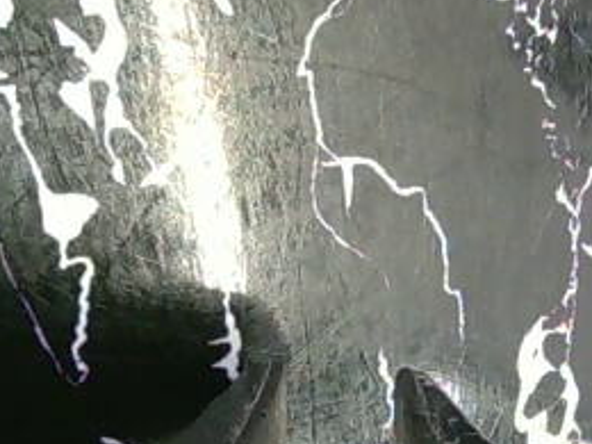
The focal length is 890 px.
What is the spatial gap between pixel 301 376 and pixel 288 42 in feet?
0.190

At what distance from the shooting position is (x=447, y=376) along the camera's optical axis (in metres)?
0.185

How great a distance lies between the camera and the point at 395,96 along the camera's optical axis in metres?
0.159

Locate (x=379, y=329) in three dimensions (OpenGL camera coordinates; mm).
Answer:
(16, -21, -168)

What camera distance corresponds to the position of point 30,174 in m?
0.119

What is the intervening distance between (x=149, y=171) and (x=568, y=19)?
0.103m

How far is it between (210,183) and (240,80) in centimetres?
1.6

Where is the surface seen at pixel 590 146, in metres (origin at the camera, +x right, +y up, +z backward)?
(0.068, 0.017, -0.203)

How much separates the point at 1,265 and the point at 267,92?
0.159 ft

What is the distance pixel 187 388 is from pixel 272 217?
0.031m

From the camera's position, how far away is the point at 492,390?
19.7cm

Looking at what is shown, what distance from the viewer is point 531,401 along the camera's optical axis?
0.209m

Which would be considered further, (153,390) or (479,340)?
(479,340)

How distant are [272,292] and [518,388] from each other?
83 mm

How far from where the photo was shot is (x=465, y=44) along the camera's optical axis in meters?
0.168

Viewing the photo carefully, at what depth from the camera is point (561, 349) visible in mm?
212

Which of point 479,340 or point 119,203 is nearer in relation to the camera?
point 119,203

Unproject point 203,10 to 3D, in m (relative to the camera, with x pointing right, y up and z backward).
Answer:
(-0.013, 0.030, -0.131)

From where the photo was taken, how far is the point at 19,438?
12.5 centimetres

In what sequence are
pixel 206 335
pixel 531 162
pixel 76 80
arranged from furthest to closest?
pixel 531 162 > pixel 206 335 > pixel 76 80

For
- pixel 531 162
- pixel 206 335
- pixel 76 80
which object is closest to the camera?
pixel 76 80

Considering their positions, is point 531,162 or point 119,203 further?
point 531,162

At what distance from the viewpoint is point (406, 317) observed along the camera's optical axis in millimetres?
173
